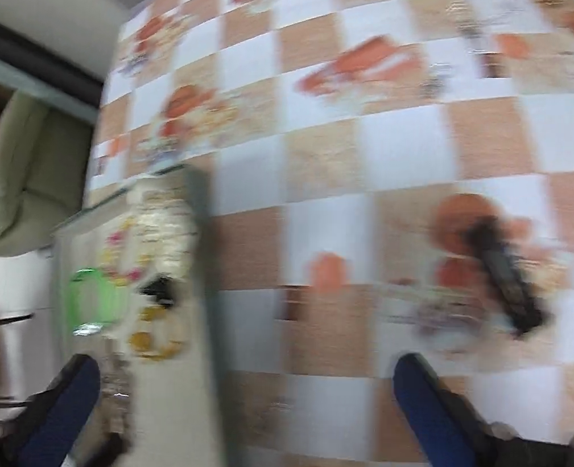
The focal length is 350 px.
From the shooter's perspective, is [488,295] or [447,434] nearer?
[447,434]

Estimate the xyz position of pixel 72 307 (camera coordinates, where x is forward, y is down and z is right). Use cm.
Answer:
(33.6, 8.2, -24.1)

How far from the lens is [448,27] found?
9.57 inches

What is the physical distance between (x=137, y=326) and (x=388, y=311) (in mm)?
227

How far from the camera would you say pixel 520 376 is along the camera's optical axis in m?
0.177

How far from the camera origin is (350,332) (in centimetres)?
23.1

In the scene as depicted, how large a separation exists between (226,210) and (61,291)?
0.221m

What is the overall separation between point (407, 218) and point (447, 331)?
8.0 cm

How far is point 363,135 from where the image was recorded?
0.846ft

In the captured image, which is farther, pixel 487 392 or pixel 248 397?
pixel 248 397

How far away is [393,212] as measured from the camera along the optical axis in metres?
0.237

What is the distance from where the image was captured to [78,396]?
8.0 cm

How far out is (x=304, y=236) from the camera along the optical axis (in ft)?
0.854

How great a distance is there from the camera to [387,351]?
0.717ft

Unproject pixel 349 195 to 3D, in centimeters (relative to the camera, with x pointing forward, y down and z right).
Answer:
(25.3, -2.8, 4.5)

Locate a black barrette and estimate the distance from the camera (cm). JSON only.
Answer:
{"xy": [508, 277], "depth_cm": 19.0}

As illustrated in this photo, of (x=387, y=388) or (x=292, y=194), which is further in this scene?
(x=292, y=194)

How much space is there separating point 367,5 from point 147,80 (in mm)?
273
